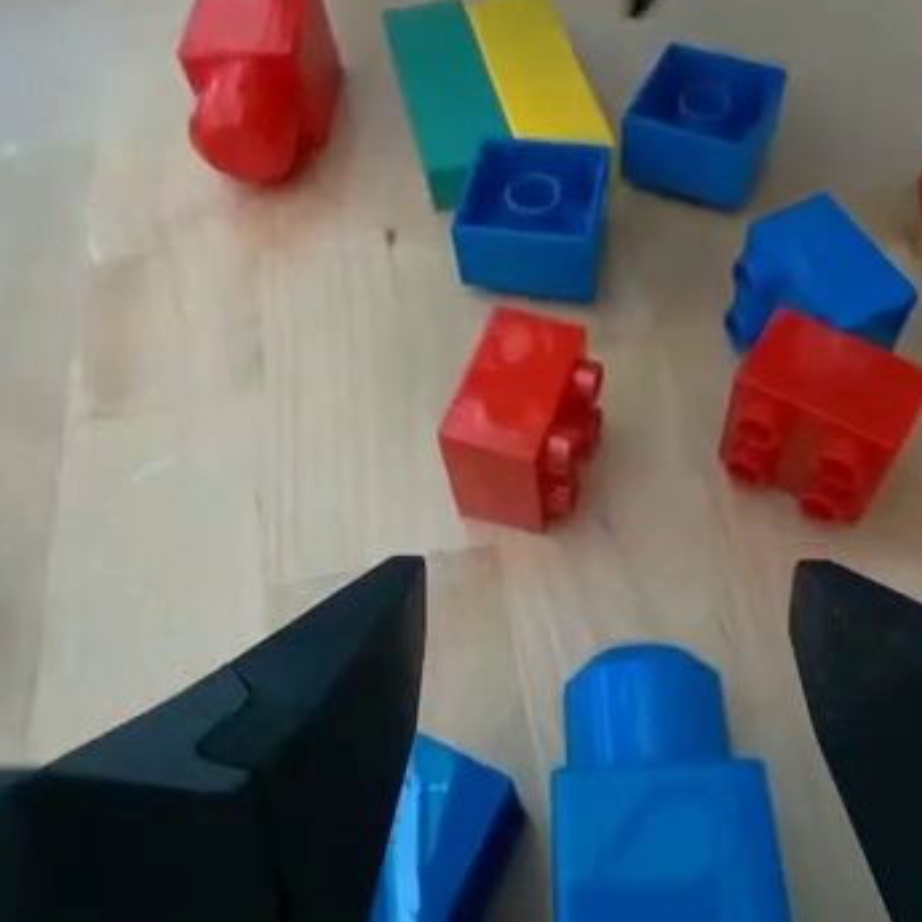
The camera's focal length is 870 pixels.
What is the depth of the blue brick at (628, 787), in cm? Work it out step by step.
Physical size ≈ 3.0 cm
Endpoints: (551, 787), (765, 787)
Size in pixels = 765 − 551 = 214 px
Depth = focal length × physical size / size in pixels = 870 × 3.0 / 214 = 12.2 cm
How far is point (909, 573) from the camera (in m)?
0.170
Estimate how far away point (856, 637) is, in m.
0.090
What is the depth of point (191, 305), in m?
0.217
